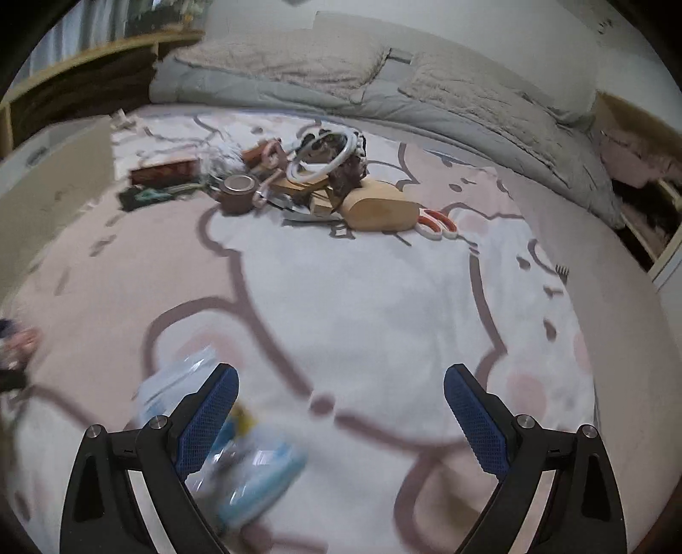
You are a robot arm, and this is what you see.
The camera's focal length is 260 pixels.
Q: The spot at pixel (x=496, y=140) or the sachet at (x=239, y=451), which one's closer?
A: sachet at (x=239, y=451)
Q: Need the closer of the spot at pixel (x=237, y=158) and the spot at pixel (x=319, y=248) to the camera.
A: spot at pixel (x=319, y=248)
Q: what is distance of the spot at pixel (x=157, y=214) to the camera
(in cm) Roughly is fine.
A: 22
Q: What is the Euclidean distance between the sachet at (x=239, y=451) and the spot at pixel (x=496, y=140)? (in cm) Roughly is fine.
A: 91
